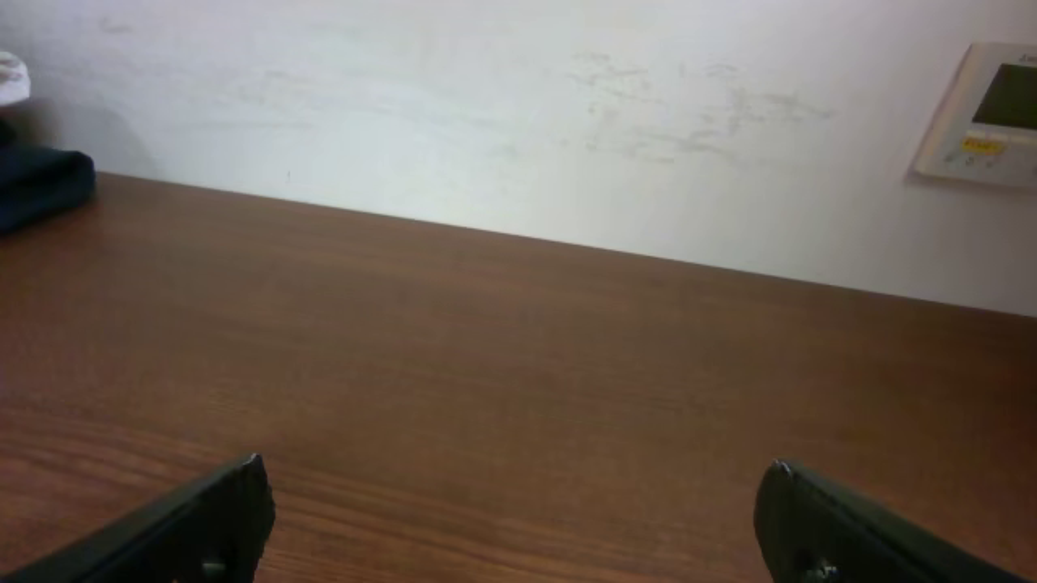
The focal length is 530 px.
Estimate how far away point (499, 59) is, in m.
0.544
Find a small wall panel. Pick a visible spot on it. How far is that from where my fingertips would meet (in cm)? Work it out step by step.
Where the fingertips would meet: pixel (512, 482), depth ≈ 9.5 cm
Small wall panel: pixel (981, 112), depth ≈ 51.2 cm
Ahead = object depth - fingertip depth = 51.2 - 9.5 = 41.7 cm
Right of the fingertips ≈ 45.9 cm
Down from the fingertips ≈ -20.9 cm
Straight-line distance = sqrt(ahead^2 + right^2 + down^2) = sqrt(41.7^2 + 45.9^2 + (-20.9)^2) = 65.4 cm
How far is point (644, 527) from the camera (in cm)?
29.1
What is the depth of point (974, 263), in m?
0.583
